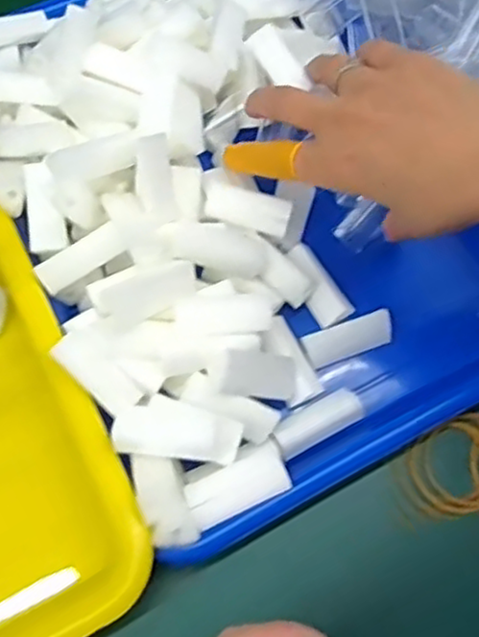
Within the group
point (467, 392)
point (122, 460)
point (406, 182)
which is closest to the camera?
point (406, 182)

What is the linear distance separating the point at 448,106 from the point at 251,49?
0.484 ft

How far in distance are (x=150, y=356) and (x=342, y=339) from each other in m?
0.101

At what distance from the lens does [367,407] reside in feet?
1.165

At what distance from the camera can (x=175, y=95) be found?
1.162 ft

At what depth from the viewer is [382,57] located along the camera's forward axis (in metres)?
0.331

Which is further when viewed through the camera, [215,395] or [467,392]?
[467,392]

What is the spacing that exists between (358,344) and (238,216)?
0.305ft

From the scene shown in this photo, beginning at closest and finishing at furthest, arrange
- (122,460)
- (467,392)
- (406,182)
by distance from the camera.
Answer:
(406,182) < (122,460) < (467,392)

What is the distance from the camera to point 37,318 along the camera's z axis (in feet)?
1.130

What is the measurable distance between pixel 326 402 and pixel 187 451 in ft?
0.244

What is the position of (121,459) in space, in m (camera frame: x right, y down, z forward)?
(-0.053, 0.063, 0.322)

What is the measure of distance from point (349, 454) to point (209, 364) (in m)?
0.087

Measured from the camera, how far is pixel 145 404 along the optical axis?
322mm

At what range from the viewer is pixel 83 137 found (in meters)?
0.375

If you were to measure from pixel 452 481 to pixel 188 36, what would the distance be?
0.270 m

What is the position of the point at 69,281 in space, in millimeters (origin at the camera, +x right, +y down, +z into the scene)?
(-86, -19, 352)

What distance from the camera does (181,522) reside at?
30.8cm

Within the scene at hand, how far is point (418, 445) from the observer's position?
357 millimetres

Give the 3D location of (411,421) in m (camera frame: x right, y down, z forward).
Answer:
(0.087, 0.052, 0.356)

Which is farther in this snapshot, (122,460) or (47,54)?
(47,54)

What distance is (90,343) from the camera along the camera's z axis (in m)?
0.328
